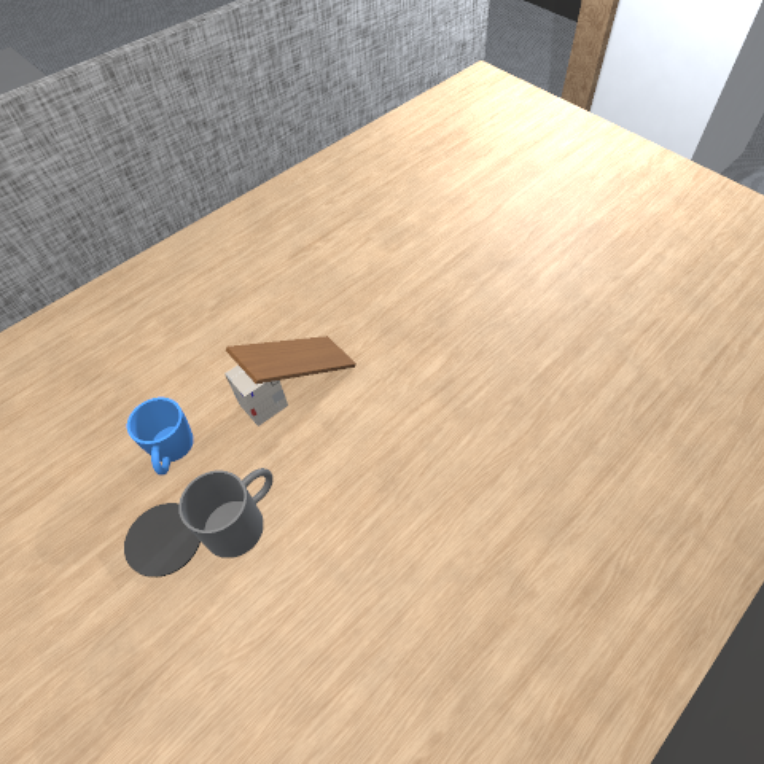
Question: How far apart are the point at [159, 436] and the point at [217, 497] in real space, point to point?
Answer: 15.2 cm

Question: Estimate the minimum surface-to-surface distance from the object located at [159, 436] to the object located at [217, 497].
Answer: 7.4 cm

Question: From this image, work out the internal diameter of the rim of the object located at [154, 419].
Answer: 6.3 cm

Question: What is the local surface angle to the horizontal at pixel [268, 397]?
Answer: 90 deg

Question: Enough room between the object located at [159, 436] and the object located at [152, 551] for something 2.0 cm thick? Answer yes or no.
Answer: yes

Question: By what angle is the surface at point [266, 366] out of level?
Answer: 35 deg

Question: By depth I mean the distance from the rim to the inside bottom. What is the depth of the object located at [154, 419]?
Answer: 6.3 cm

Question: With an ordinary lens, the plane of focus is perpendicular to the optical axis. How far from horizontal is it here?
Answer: 34 deg

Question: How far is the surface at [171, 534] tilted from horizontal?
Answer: 0 deg

